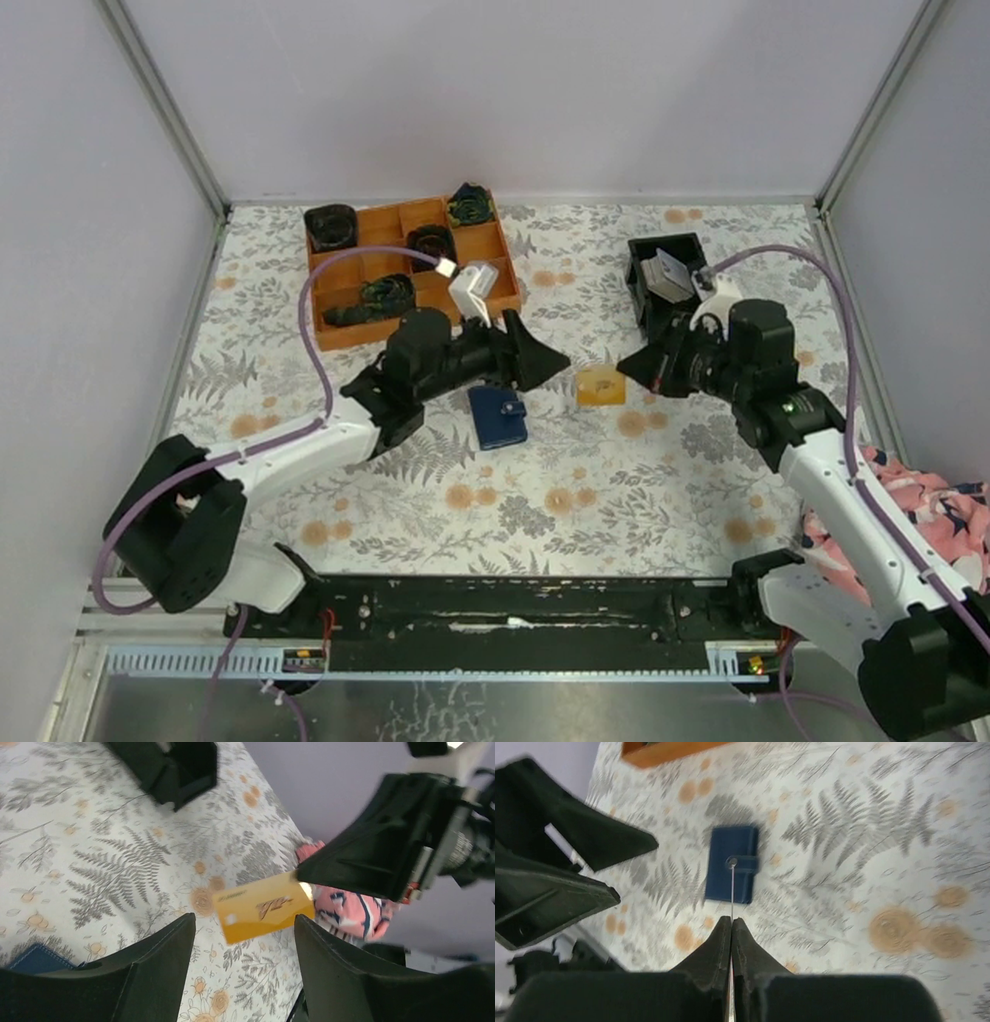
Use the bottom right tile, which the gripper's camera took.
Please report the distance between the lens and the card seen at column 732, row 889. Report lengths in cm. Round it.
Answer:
around 37 cm
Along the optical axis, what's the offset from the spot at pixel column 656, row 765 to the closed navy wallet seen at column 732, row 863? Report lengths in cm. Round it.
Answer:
around -17 cm
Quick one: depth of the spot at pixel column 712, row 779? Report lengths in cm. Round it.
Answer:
around 45 cm
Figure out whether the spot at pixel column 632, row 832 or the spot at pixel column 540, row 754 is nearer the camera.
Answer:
the spot at pixel column 632, row 832
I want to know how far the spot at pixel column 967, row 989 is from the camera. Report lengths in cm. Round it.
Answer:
around 24 cm
